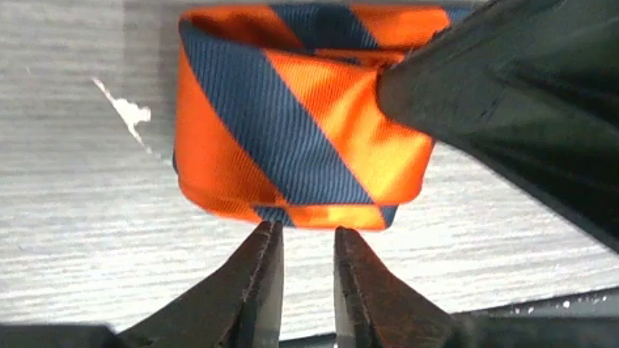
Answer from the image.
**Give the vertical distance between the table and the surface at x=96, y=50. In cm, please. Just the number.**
0.0

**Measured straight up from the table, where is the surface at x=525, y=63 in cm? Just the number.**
7.6

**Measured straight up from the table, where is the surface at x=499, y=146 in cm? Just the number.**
7.1

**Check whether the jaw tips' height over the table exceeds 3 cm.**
yep

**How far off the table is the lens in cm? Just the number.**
16.4

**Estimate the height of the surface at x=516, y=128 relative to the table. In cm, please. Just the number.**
7.5

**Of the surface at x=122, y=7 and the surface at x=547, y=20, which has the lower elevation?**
surface at x=122, y=7

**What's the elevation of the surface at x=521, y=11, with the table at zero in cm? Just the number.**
7.6

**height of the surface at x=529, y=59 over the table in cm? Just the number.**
7.7

